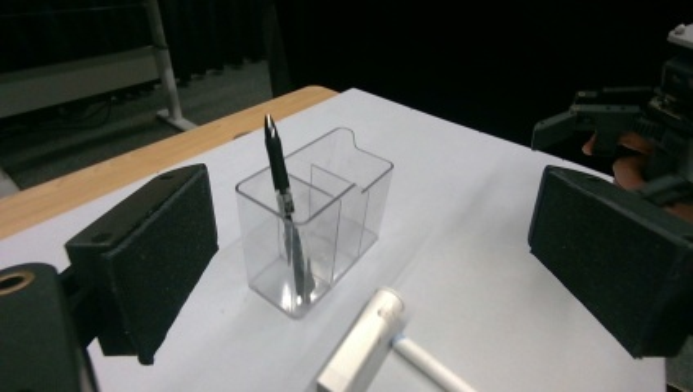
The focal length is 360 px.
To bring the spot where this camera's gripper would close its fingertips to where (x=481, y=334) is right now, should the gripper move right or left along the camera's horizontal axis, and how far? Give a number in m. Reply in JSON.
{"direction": "right", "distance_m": 0.097}

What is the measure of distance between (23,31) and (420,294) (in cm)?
196.9

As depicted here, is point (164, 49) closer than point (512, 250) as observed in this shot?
No

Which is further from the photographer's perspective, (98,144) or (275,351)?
(98,144)

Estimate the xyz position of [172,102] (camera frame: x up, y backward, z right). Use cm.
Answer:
(46.2, -173.1, -85.3)

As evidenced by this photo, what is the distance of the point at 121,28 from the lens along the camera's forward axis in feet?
5.85

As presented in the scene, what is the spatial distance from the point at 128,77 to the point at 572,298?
1835mm

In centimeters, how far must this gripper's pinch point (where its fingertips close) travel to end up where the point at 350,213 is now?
15.8

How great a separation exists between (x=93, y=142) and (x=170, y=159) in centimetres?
151.8

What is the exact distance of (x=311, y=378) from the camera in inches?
9.57

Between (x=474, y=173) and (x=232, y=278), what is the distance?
33.3cm

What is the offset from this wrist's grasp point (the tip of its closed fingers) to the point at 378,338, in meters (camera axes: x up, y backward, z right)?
(-0.099, -0.139, 0.013)

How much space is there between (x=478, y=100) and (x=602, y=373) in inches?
29.61

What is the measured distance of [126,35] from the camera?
181.7 centimetres

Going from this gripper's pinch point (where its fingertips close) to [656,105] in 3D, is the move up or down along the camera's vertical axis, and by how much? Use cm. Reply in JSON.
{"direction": "up", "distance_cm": 7.2}

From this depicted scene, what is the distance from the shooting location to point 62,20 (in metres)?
1.56

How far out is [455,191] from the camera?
1.429 ft

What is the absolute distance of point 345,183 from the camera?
0.30 m

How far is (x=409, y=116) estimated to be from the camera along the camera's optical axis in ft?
1.97

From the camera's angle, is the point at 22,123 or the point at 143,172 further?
the point at 22,123

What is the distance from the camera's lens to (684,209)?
256 mm

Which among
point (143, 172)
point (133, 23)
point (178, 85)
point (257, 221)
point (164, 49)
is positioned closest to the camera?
point (257, 221)

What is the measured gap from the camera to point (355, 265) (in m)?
0.33

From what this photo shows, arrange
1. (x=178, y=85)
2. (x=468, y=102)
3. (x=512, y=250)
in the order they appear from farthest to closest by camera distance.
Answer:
(x=178, y=85) → (x=468, y=102) → (x=512, y=250)

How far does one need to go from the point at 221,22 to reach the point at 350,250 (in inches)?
96.06

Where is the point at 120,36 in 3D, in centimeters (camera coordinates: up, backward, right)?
(81.5, -179.4, -115.5)

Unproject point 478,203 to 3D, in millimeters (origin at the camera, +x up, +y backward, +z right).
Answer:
(-8, -420, 156)
